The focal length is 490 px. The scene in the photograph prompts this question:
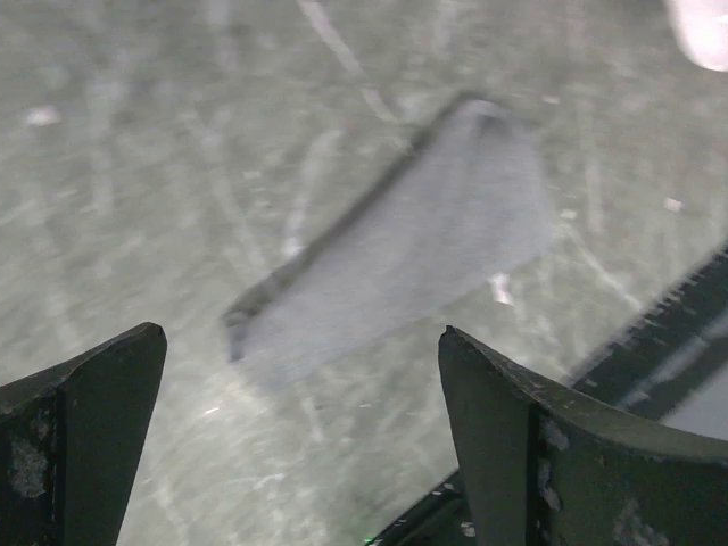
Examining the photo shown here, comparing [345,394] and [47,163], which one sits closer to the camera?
[47,163]

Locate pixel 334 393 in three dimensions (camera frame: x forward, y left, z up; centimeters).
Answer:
(40.2, 2.4, -9.8)

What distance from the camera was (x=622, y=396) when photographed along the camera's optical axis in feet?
1.62

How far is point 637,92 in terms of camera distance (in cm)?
41.8

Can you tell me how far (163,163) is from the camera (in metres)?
0.32

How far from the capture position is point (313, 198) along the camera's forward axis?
0.36 m

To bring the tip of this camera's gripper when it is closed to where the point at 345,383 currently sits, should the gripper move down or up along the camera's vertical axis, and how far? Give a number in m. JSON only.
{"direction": "down", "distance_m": 0.073}

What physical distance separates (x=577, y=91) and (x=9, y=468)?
43.3cm

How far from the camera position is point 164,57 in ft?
0.99

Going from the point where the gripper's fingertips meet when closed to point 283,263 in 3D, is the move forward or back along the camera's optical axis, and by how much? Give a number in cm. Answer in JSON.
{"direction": "forward", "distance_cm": 21.3}

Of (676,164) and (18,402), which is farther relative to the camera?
(676,164)

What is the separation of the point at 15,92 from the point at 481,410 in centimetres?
32.6

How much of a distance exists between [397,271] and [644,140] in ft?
0.79

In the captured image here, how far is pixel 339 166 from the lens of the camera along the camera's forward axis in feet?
1.17

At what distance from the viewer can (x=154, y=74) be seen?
0.30 m

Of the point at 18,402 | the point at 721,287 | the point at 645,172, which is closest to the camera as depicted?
the point at 18,402

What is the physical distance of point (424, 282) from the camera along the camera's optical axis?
1.281 ft

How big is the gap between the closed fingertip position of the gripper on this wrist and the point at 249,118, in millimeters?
226

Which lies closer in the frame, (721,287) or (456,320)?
(456,320)

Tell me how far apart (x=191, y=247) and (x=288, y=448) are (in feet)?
0.61

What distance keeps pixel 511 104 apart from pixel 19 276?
37.4 cm

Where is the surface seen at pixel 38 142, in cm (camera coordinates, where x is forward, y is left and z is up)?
(29.1, 20.6, 8.3)

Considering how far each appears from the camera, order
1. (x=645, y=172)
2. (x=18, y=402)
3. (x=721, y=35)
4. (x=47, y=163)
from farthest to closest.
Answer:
(x=645, y=172), (x=721, y=35), (x=47, y=163), (x=18, y=402)

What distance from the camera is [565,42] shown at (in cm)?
38.7

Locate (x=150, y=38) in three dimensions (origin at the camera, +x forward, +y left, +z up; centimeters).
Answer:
(29.8, 13.5, 14.8)

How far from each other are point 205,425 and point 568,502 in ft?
1.14

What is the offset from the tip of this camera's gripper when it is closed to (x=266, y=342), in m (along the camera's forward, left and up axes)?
(0.223, 0.055, -0.035)
